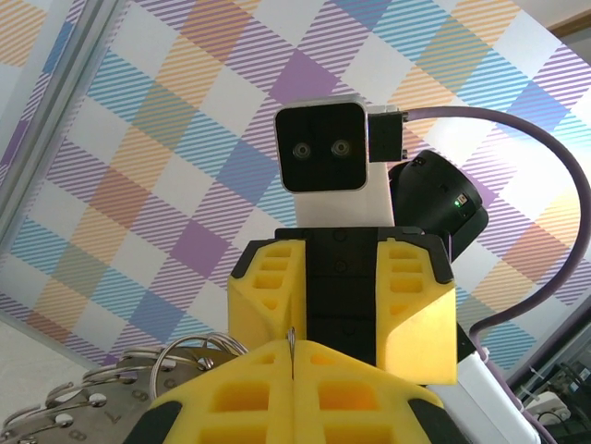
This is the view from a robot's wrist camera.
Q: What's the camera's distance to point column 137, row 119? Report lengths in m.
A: 0.637
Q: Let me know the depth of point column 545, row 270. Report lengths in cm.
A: 68.5
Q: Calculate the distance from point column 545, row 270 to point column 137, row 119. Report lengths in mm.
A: 806
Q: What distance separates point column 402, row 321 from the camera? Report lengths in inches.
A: 4.0
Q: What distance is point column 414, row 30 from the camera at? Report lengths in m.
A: 0.582
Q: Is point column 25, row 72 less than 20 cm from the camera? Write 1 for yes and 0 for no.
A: 0
